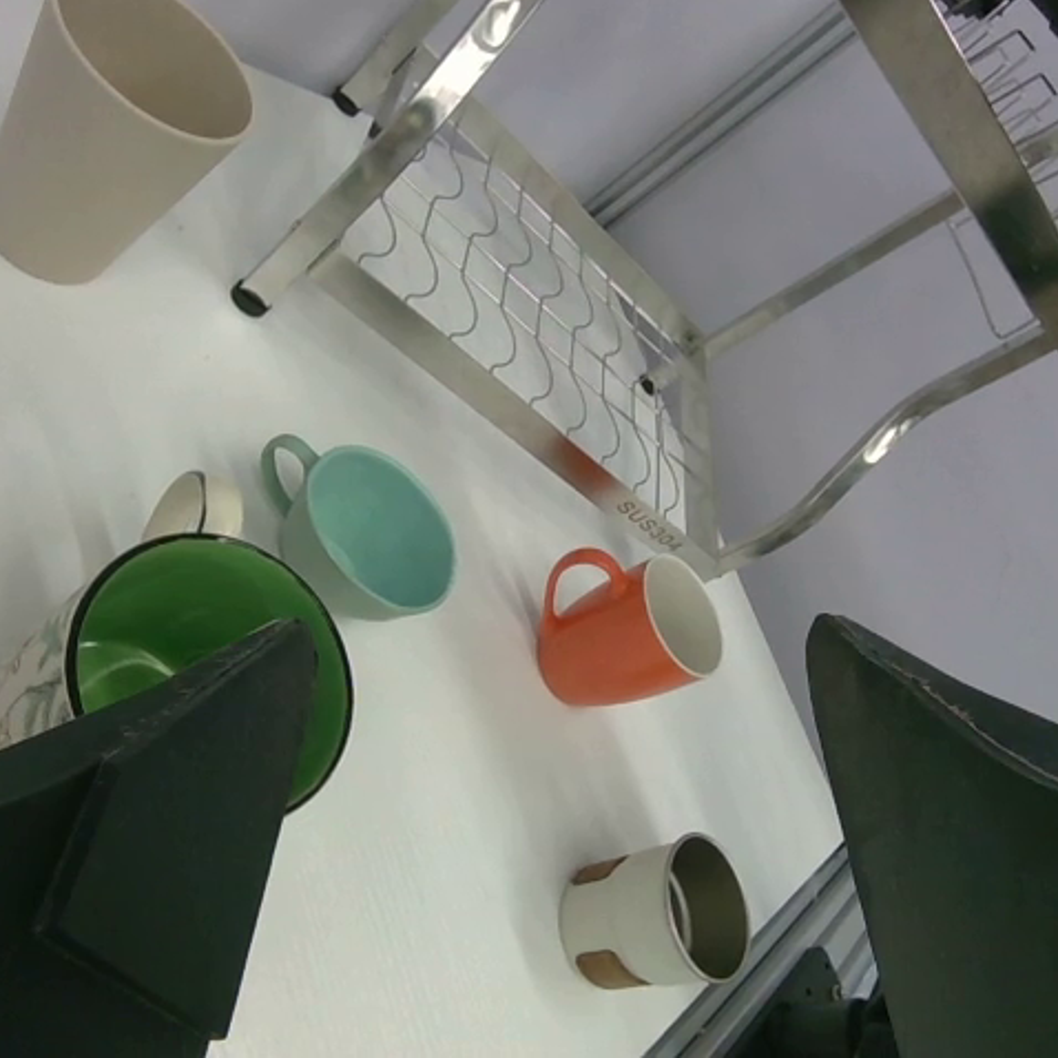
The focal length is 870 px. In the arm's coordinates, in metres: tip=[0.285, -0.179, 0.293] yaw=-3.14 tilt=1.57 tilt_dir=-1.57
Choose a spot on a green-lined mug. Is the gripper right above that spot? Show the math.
Green-lined mug: pixel (366, 532)
Going straight down, the gripper lands at: (2, 936)
Gap right in the picture ≈ 0.094 m
Gap up in the picture ≈ 0.226 m
Picture right, in the arm's axes = (cos(yaw), sin(yaw)) = (cos(-3.14), sin(-3.14)) = (-1.000, -0.002)
Picture up, in the arm's axes = (-sin(yaw), cos(yaw)) = (0.002, -1.000)
Move = gap right × picture right + gap up × picture up = 0.094 × (-1.000, -0.002) + 0.226 × (0.002, -1.000) = (-0.094, -0.226) m
Goal = tip + move = (0.285, -0.179) + (-0.094, -0.226) = (0.191, -0.405) m
Length of the move = √((-0.094)² + (-0.226)²) = 0.245 m
Lined up (within 0.02 m)? 0.245 ≥ 0.02, so no
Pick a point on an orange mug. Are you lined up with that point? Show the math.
Orange mug: pixel (640, 636)
Going straight down, the gripper lands at: (2, 936)
Gap right in the picture ≈ 0.249 m
Gap up in the picture ≈ 0.200 m
Picture right, in the arm's axes = (cos(yaw), sin(yaw)) = (cos(-3.14), sin(-3.14)) = (-1.000, -0.002)
Picture up, in the arm's axes = (-sin(yaw), cos(yaw)) = (0.002, -1.000)
Move = gap right × picture right + gap up × picture up = 0.249 × (-1.000, -0.002) + 0.200 × (0.002, -1.000) = (-0.249, -0.200) m
Goal = tip + move = (0.285, -0.179) + (-0.249, -0.200) = (0.036, -0.379) m
Length of the move = √((-0.249)² + (-0.200)²) = 0.319 m
Lined up (within 0.02 m)? 0.319 ≥ 0.02, so no
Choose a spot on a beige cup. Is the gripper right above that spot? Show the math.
Beige cup: pixel (76, 138)
Going straight down, the gripper lands at: (2, 936)
Gap right in the picture ≈ -0.115 m (measured in the arm's xy plane; from this camera angle, the point appears right of the landing spot)
Gap up in the picture ≈ 0.263 m
Picture right, in the arm's axes = (cos(yaw), sin(yaw)) = (cos(-3.14), sin(-3.14)) = (-1.000, -0.002)
Picture up, in the arm's axes = (-sin(yaw), cos(yaw)) = (0.002, -1.000)
Move = gap right × picture right + gap up × picture up = -0.115 × (-1.000, -0.002) + 0.263 × (0.002, -1.000) = (0.116, -0.263) m
Goal = tip + move = (0.285, -0.179) + (0.116, -0.263) = (0.401, -0.442) m
Length of the move = √(0.116² + (-0.263)²) = 0.287 m
Lined up (within 0.02 m)? 0.287 ≥ 0.02, so no
